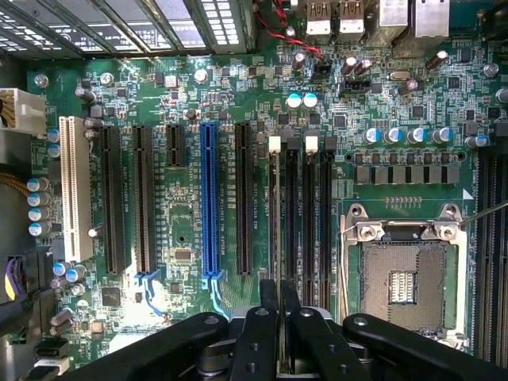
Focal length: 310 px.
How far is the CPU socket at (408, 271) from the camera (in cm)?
18.9
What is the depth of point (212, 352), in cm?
9.5
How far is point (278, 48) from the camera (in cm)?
18.5
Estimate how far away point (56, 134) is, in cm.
18.8
